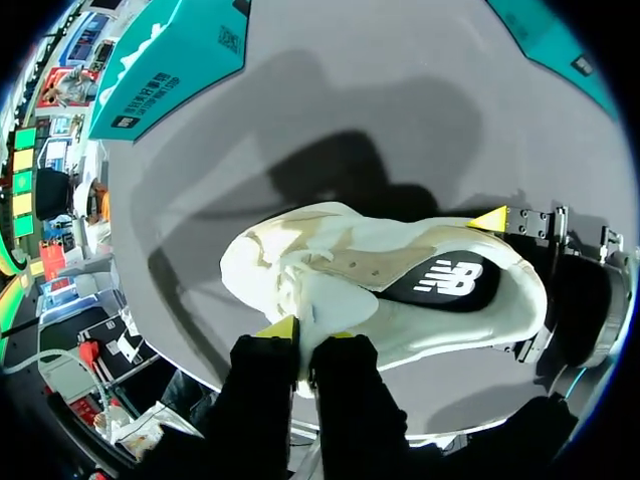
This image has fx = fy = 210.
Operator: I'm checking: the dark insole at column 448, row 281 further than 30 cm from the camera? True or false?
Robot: False.
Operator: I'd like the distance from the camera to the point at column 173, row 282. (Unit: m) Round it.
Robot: About 0.34 m.
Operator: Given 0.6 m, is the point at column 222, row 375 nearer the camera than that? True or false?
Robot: True.
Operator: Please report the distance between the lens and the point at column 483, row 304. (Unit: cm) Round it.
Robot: About 14 cm.
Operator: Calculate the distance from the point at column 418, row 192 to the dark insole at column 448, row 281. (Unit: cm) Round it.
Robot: About 9 cm.
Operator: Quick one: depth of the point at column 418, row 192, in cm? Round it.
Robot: About 18 cm.
